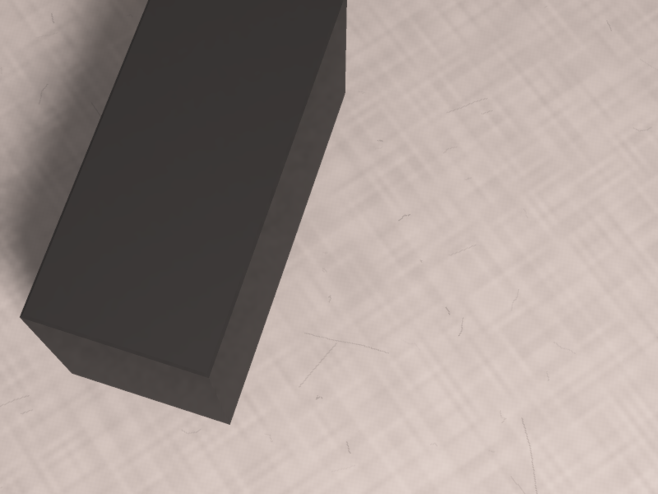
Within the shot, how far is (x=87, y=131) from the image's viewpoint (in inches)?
17.02

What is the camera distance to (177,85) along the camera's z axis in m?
0.358

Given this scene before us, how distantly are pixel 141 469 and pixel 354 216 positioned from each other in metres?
0.105

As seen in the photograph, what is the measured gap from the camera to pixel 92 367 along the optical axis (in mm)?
382

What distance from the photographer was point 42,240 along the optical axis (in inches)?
16.58

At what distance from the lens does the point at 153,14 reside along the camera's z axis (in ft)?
1.196

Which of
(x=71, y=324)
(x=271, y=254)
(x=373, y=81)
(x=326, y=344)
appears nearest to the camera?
(x=71, y=324)

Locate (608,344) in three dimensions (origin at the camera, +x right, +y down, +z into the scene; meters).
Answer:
(0.088, 0.031, 0.410)

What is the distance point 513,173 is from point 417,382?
0.077 metres

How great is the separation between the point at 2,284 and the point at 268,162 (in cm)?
11.5

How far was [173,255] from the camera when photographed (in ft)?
1.127

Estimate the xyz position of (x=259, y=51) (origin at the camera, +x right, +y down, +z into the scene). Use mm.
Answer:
(-19, -54, 361)

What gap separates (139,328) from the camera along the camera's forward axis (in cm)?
33.8

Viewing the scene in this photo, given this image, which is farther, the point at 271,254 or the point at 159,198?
the point at 271,254

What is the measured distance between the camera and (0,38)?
1.452 ft

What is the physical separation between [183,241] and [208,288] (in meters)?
0.015

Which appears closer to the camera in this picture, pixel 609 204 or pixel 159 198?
pixel 159 198
